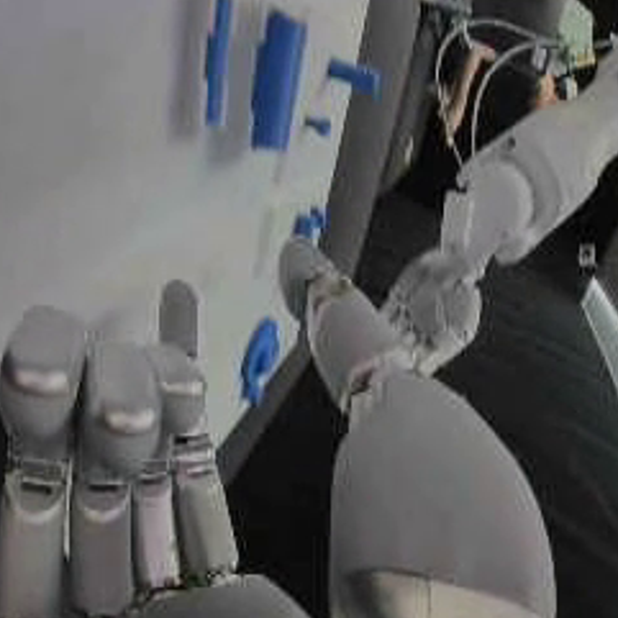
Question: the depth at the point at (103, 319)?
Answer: Depth: 0.144 m.

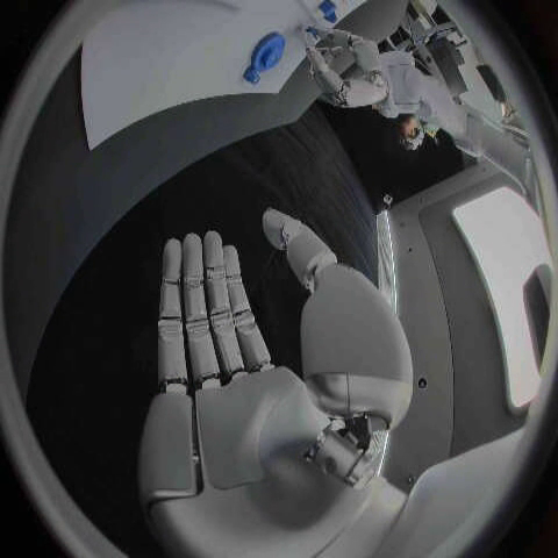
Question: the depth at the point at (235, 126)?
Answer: Depth: 0.288 m.

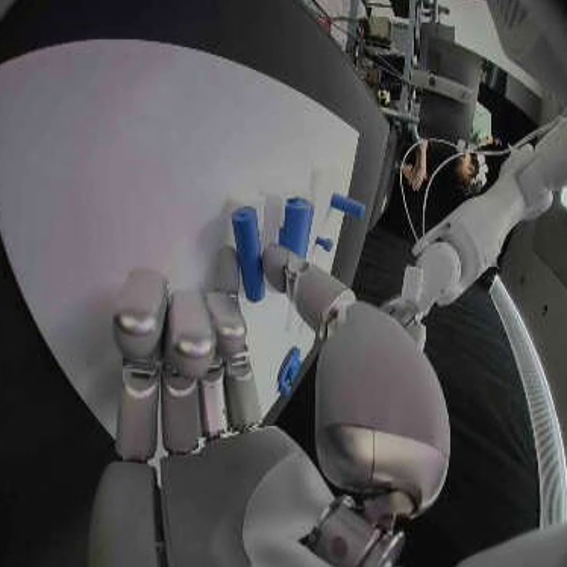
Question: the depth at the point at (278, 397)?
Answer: Depth: 0.370 m.

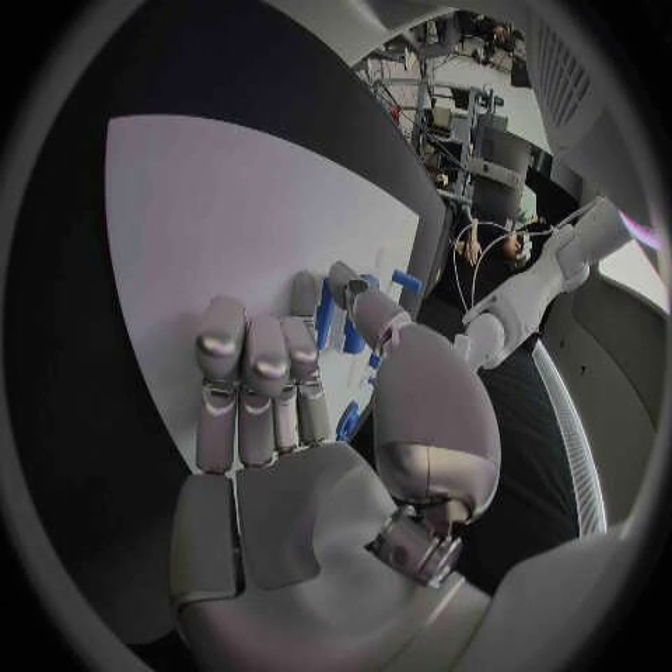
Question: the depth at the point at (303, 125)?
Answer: Depth: 0.085 m.

